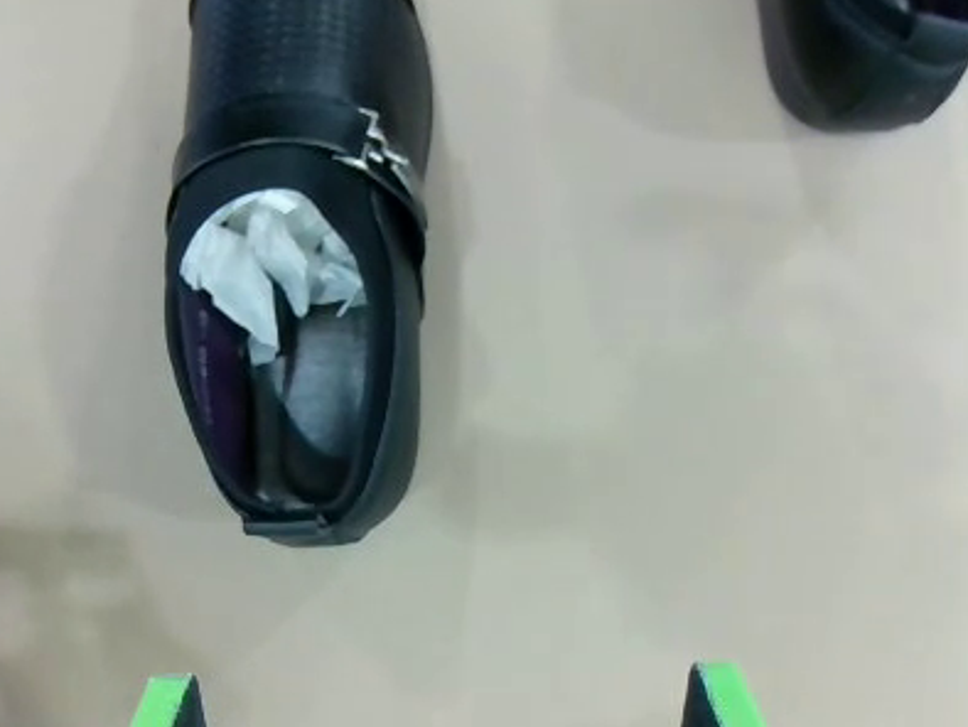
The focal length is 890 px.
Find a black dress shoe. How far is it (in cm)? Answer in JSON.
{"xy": [310, 92], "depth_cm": 26.3}
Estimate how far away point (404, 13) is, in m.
0.306
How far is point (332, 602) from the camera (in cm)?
36.4
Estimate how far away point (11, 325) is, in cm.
35.6
